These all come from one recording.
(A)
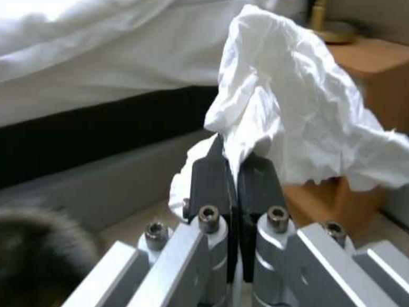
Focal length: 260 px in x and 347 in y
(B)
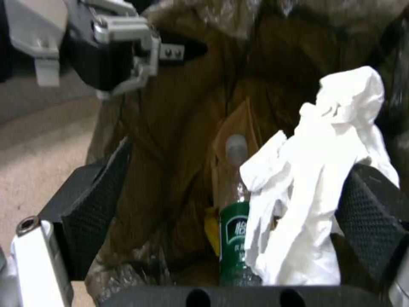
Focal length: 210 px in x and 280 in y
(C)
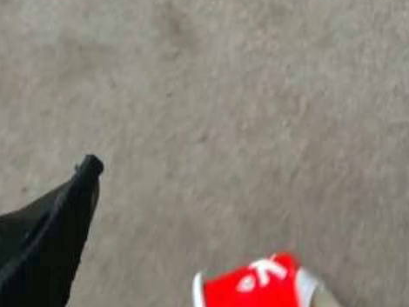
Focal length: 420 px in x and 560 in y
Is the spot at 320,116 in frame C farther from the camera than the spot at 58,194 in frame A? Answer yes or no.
No.
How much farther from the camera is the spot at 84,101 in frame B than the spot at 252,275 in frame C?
56.6 centimetres.
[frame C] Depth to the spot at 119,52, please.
35.9 centimetres.
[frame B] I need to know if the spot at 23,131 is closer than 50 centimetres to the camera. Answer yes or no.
No.
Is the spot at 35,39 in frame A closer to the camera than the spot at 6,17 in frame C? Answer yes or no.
No.
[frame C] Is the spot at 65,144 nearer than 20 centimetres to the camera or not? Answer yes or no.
No.
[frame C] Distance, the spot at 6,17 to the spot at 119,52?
11.5 centimetres.
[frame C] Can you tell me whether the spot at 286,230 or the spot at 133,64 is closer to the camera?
The spot at 286,230.
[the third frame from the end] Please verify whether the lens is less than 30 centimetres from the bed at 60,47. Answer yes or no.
No.
